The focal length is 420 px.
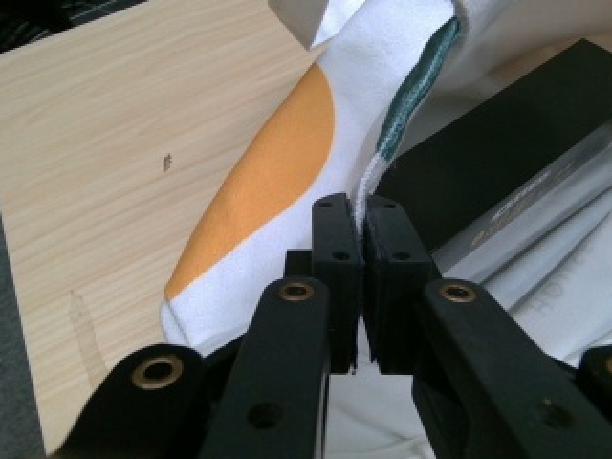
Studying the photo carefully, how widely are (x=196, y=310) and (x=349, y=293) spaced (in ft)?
0.29

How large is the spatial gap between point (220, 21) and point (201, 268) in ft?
1.00

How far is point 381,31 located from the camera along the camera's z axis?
6.63 inches

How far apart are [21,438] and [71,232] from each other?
2.387 ft

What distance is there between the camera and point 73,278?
0.25 m

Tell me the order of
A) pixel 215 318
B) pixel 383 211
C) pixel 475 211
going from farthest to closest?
pixel 475 211 > pixel 215 318 > pixel 383 211

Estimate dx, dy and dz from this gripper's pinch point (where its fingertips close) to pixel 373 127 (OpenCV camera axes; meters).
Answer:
(0.011, -0.047, 0.047)

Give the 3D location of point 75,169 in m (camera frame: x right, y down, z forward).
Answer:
(-0.162, -0.043, 0.300)

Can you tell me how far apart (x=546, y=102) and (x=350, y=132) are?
120mm

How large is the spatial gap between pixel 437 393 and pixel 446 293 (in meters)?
0.02

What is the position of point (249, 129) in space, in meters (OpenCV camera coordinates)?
(-0.040, -0.073, 0.304)

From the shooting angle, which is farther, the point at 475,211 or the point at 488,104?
the point at 488,104

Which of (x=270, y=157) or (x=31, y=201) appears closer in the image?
(x=270, y=157)

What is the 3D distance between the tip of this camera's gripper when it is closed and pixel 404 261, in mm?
32

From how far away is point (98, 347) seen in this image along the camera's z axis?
0.744 ft

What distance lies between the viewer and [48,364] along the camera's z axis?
22.4 cm

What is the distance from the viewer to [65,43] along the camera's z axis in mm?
387

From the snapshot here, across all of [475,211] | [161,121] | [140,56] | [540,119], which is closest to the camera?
[475,211]

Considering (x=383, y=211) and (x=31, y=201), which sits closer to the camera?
(x=383, y=211)

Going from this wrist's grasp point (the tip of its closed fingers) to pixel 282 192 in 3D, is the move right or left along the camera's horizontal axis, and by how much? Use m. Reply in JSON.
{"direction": "left", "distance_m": 0.024}

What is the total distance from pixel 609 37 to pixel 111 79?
0.37 m

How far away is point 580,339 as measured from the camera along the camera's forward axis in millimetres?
177

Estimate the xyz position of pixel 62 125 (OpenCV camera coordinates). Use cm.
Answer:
(-18.7, -8.0, 32.7)

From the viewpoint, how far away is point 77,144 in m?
0.31

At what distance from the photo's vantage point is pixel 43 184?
0.970 ft

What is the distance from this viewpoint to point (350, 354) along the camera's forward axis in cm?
8.5

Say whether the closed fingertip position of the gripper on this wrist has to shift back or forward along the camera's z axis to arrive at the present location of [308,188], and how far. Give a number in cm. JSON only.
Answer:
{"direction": "forward", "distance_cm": 4.4}
